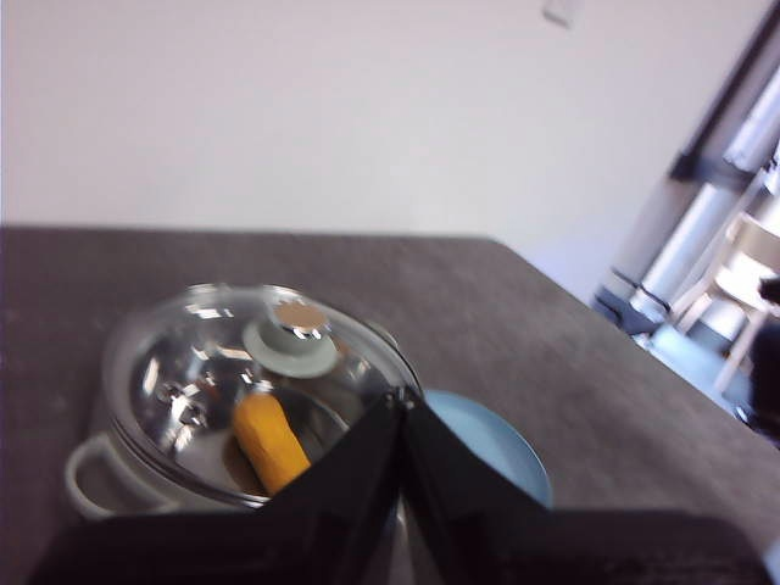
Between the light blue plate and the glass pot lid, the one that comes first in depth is the glass pot lid.
